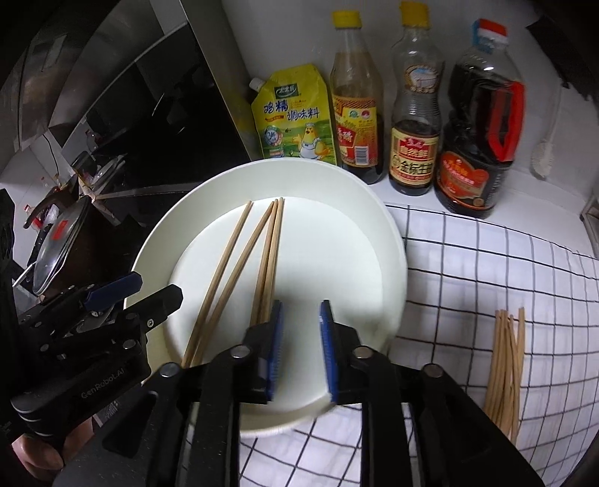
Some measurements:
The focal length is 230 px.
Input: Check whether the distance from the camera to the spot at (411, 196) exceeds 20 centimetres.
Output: Yep
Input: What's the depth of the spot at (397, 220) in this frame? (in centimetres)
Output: About 26.0 centimetres
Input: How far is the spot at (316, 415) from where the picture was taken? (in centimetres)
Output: About 11.5 centimetres
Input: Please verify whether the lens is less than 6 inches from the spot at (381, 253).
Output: Nope
